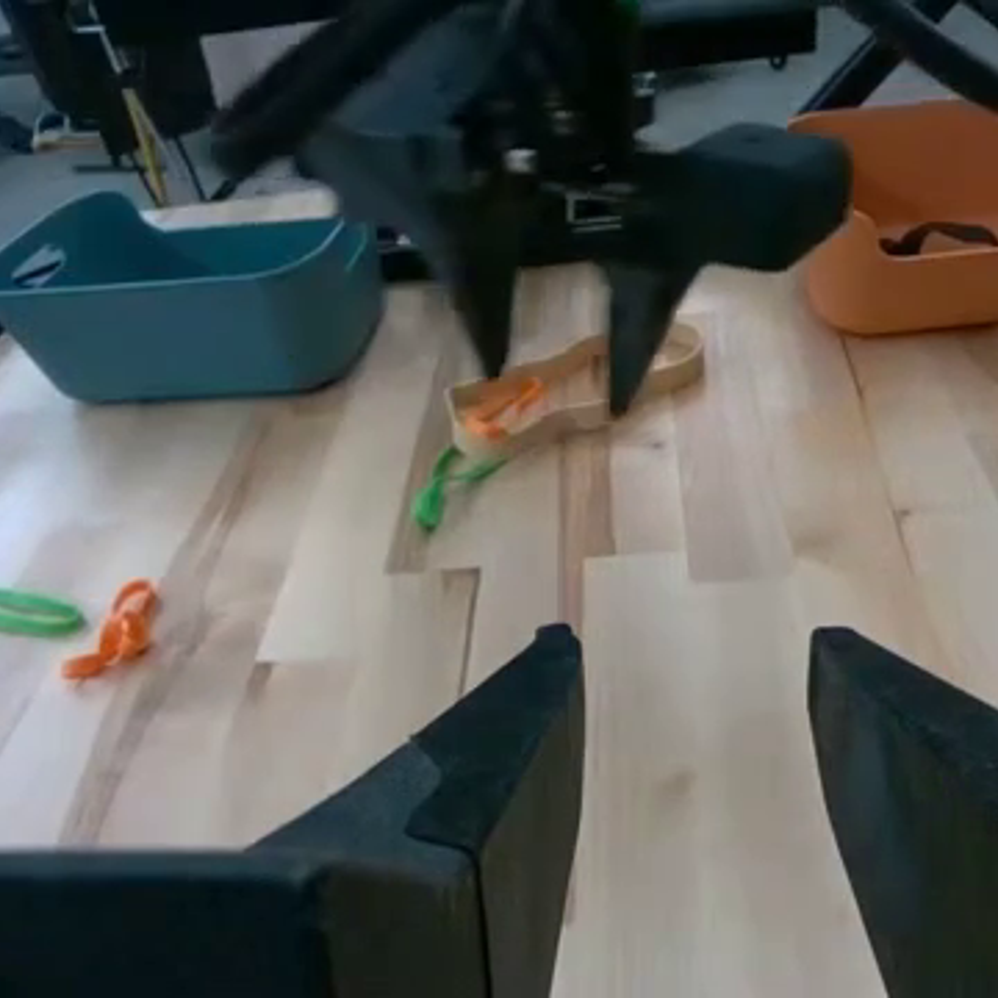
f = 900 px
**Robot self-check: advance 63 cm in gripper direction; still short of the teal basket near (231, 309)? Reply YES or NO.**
NO

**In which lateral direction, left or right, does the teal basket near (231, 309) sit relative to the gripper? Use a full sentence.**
Compared with the jaws, the teal basket near (231, 309) is off to the left.

